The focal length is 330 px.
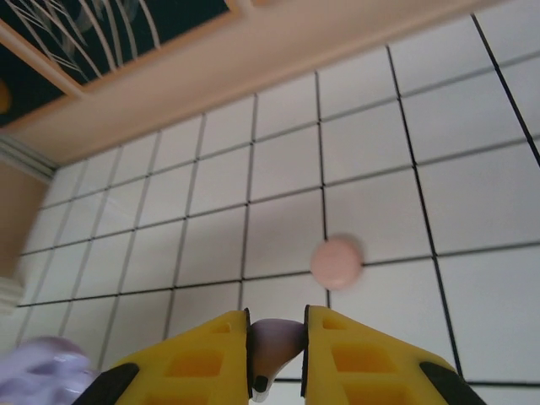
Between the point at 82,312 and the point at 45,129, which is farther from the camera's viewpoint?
the point at 45,129

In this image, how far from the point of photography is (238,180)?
0.453 meters

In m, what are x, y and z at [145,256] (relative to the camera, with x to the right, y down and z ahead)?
(-0.175, 0.072, 0.468)

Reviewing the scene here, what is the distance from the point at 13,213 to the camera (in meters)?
0.685

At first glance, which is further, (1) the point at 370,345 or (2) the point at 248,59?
(2) the point at 248,59

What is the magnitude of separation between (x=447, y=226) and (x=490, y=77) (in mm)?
179

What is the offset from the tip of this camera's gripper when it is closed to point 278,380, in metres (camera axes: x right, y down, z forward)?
(0.006, 0.127, 0.213)

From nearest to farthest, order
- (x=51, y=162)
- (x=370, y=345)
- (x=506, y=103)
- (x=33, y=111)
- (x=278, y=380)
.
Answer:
(x=370, y=345) < (x=278, y=380) < (x=506, y=103) < (x=33, y=111) < (x=51, y=162)

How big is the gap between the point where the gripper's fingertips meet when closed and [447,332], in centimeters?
23.1

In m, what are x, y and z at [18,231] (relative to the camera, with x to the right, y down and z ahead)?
(-0.516, 0.052, 0.676)

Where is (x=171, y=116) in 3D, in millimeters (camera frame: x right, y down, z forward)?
(-180, -164, 610)

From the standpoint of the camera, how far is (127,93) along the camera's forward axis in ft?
1.917

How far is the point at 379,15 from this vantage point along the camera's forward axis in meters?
0.444

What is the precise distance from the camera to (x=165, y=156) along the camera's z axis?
559 mm

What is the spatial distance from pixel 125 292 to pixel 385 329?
1.122 feet

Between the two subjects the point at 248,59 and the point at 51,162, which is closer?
the point at 248,59

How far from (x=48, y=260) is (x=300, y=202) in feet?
1.559

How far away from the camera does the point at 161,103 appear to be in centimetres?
60.1

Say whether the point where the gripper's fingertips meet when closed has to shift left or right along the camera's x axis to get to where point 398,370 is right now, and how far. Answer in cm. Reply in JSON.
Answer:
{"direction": "right", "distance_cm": 2.1}

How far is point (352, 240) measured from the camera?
0.338 metres

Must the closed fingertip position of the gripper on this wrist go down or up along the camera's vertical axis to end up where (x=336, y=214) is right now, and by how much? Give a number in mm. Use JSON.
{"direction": "up", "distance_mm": 25}

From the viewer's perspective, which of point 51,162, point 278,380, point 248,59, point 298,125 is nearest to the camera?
point 278,380

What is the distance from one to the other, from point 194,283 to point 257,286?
8.9cm

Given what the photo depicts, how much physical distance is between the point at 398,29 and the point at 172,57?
334 mm

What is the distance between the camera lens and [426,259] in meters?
0.297

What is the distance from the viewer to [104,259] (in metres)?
0.508

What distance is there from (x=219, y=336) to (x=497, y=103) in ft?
1.244
